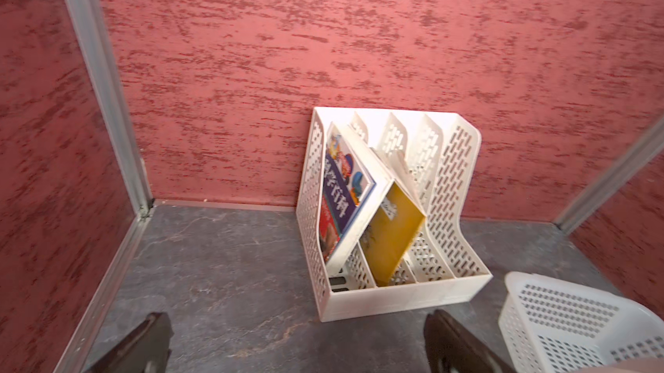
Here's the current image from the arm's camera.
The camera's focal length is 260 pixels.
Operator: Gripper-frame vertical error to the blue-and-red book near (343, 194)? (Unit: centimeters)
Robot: Down by 14.8 cm
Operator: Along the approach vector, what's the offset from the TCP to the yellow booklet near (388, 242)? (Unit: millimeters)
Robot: 295 mm
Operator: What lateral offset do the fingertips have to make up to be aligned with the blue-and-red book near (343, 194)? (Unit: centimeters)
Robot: Right by 8.0 cm
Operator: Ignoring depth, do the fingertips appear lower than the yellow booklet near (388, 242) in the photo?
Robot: Yes
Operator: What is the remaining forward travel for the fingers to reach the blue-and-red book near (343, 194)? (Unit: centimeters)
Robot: 33.2 cm
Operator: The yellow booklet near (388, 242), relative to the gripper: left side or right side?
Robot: Right
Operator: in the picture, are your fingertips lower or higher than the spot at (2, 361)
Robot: Higher
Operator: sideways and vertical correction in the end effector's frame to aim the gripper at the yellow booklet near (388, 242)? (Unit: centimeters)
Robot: Right by 15.8 cm and down by 21.6 cm
